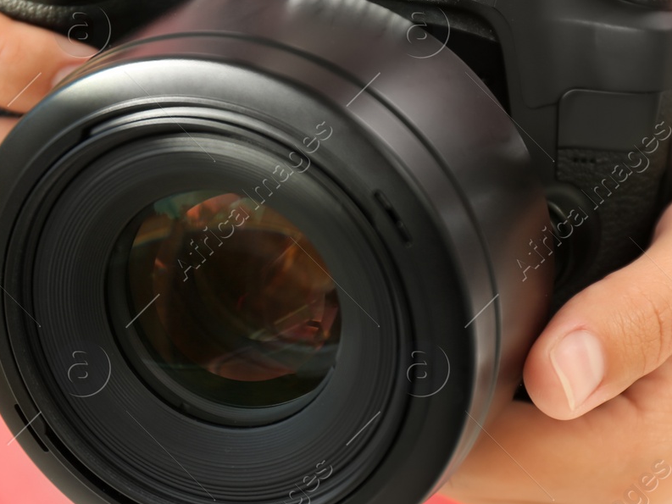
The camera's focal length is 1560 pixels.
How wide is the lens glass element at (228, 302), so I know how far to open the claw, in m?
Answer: Roughly 0.038 metres.
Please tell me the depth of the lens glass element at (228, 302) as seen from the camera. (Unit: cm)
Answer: Roughly 29.0 centimetres.
